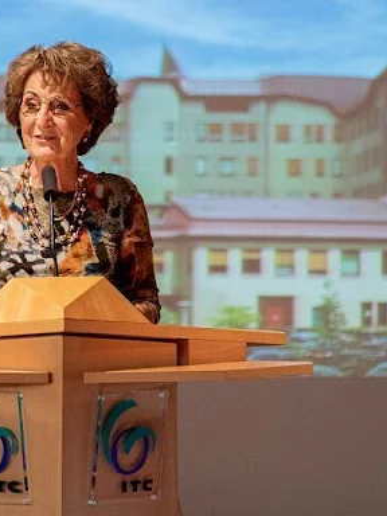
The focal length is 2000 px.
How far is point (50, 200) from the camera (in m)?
4.46
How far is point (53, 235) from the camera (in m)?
4.47
